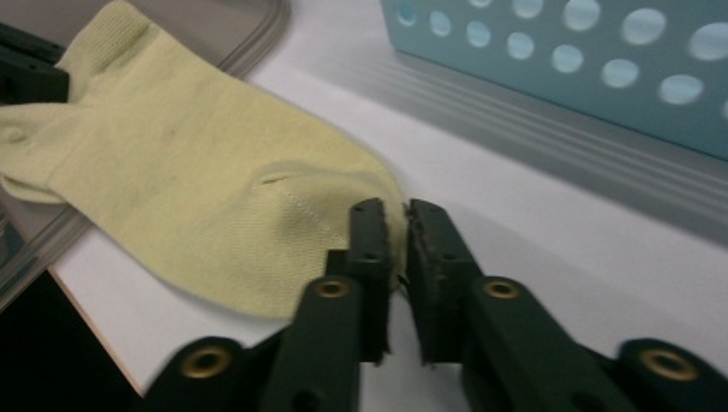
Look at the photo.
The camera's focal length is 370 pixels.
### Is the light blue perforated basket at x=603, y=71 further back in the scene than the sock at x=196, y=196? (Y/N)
N

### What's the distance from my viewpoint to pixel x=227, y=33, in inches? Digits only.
7.7

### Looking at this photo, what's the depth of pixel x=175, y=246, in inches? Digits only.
4.6

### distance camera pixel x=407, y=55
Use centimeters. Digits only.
16.0

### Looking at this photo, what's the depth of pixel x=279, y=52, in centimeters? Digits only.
18.0

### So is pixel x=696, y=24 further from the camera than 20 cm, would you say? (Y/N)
N

